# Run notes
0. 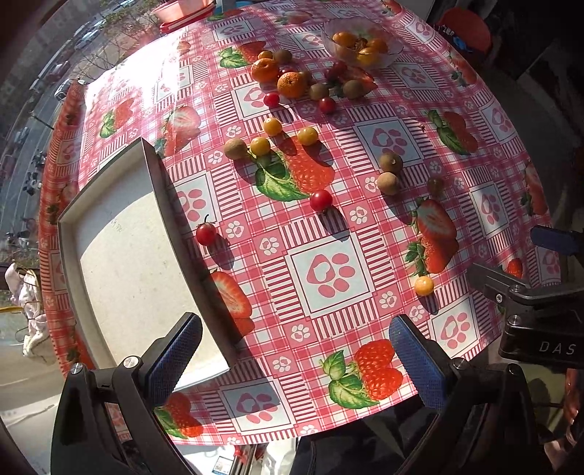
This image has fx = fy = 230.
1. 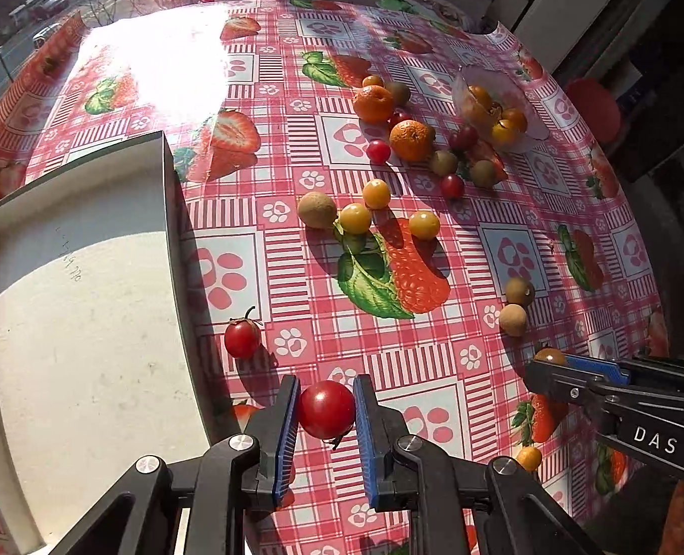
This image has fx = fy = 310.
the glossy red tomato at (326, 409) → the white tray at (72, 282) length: 20.2 cm
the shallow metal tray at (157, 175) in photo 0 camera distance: 21.9 cm
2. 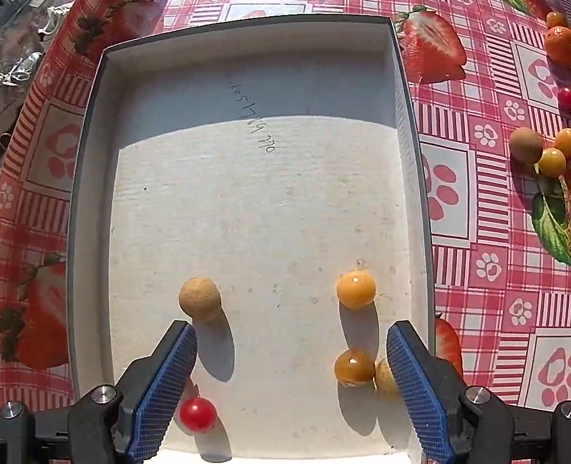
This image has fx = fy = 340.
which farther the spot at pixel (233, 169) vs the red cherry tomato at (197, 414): the spot at pixel (233, 169)
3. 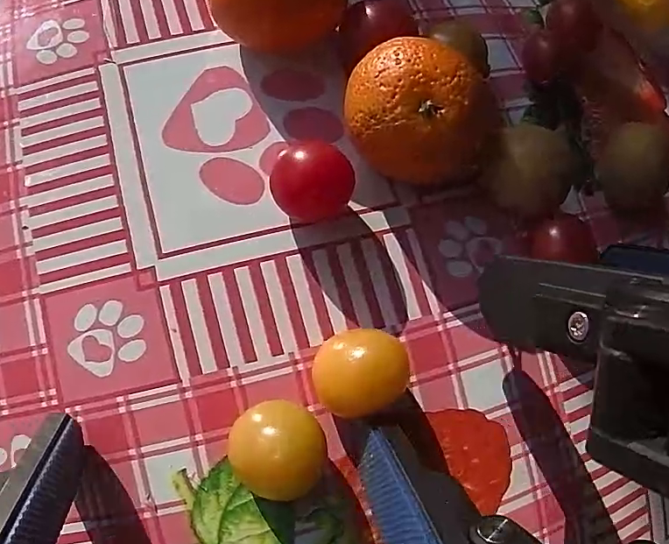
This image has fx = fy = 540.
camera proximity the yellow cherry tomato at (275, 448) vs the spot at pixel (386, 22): the yellow cherry tomato at (275, 448)
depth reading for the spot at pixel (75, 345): 11.8 cm
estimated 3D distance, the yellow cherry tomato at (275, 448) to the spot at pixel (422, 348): 4.8 cm
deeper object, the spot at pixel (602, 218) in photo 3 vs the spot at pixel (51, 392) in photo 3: the spot at pixel (602, 218) in photo 3
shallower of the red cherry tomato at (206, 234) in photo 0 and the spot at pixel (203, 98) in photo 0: the red cherry tomato at (206, 234) in photo 0
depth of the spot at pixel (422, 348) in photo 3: 13.6 cm
